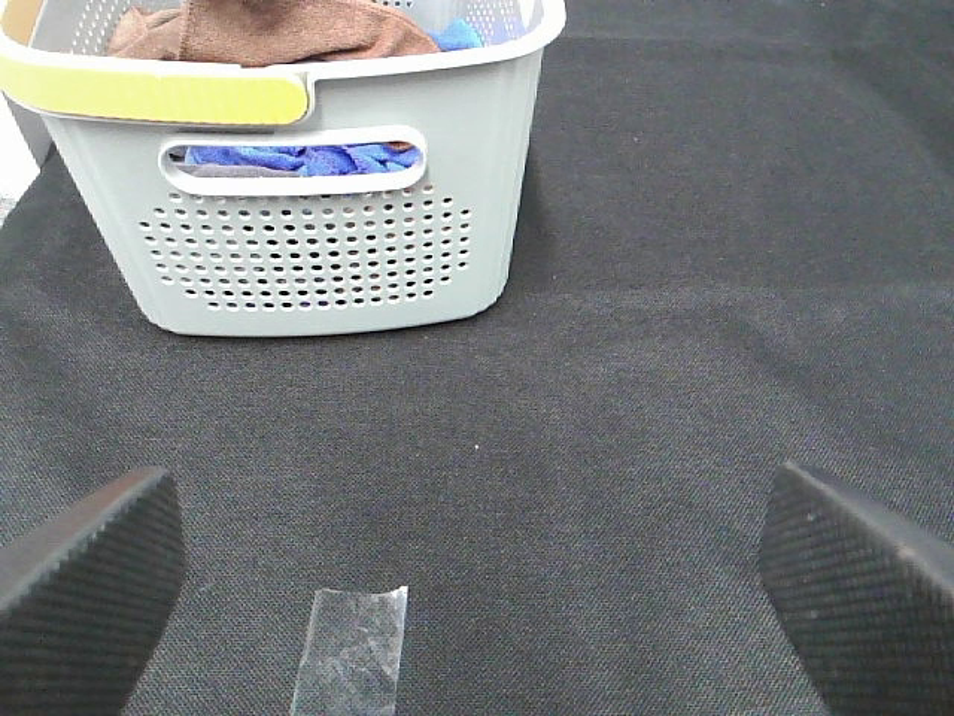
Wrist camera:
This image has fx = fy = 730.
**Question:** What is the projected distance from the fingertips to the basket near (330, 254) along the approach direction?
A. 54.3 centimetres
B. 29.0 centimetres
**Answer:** B. 29.0 centimetres

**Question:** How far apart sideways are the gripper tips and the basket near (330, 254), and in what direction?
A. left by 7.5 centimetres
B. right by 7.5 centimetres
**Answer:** A. left by 7.5 centimetres

